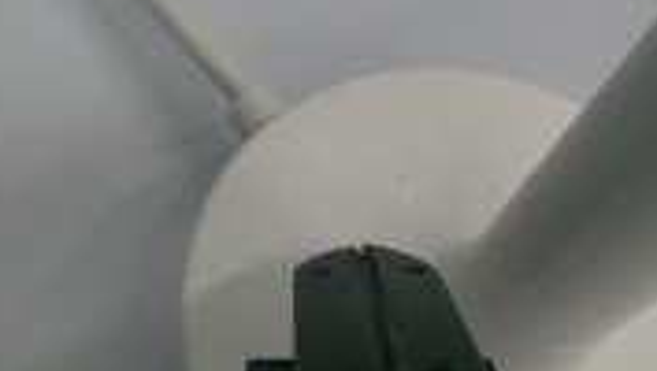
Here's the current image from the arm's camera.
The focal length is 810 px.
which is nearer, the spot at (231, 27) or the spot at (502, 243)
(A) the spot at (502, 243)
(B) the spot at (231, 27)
(A)

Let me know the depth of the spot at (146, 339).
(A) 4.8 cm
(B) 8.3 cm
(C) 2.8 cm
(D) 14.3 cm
(D)

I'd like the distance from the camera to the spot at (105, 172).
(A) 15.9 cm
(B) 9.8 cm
(A)

